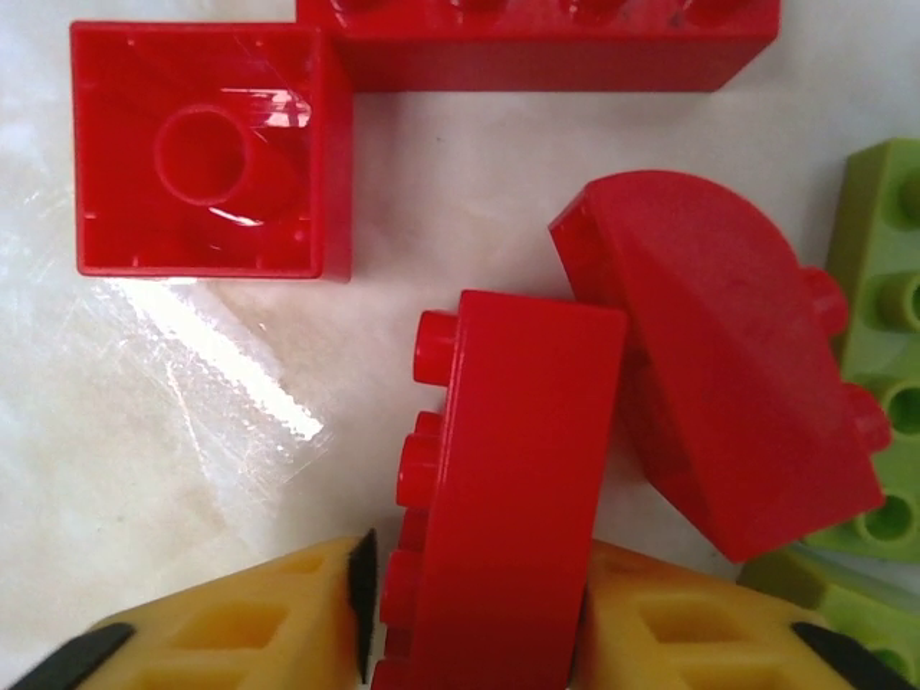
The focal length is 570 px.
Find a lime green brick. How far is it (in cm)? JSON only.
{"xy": [884, 361], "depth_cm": 8.4}
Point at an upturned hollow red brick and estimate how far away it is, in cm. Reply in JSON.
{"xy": [209, 151], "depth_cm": 7.8}
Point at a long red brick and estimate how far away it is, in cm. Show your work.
Location: (561, 43)
Endpoints: (338, 45), (768, 45)
Size in the image = 768 - 338 = 430 px
Physical size ≈ 5.8 cm
Depth = focal length * physical size / size in the image = 570 * 5.8 / 430 = 7.7 cm
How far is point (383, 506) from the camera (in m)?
0.10
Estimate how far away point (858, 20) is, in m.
0.09
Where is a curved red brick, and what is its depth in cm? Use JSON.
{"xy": [719, 361], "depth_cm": 6.5}
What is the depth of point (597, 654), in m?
0.07
